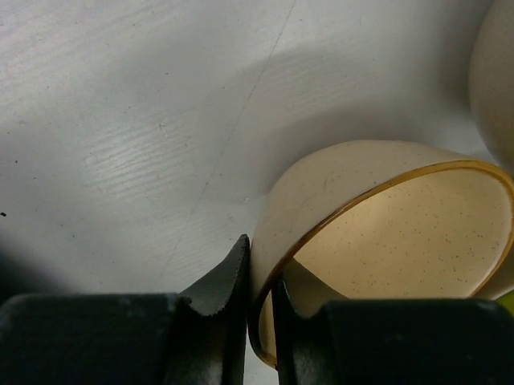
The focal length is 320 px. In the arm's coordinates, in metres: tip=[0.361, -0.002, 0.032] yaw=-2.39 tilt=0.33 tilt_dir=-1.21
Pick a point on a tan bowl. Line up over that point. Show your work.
Tan bowl: at (375, 218)
Where the gripper would land: (255, 206)
Offset right in the image ≈ 0.062 m
Offset up in the image ≈ -0.002 m
Image right, in the arm's axes = (cos(yaw), sin(yaw)) = (cos(-2.39), sin(-2.39)) = (-0.731, -0.683)
Image up, in the arm's axes = (-sin(yaw), cos(yaw)) = (0.683, -0.731)
Move = offset right · image right + offset up · image up = 0.062 · (-0.731, -0.683) + (-0.002) · (0.683, -0.731) = (-0.047, -0.041) m
New position = tip + move = (0.361, -0.002) + (-0.047, -0.041) = (0.314, -0.043) m
Distance to move = √((-0.047)² + (-0.041)²) = 0.062 m
Lined up to begin with (within 0.02 m)? 0.062 ≥ 0.02, so no
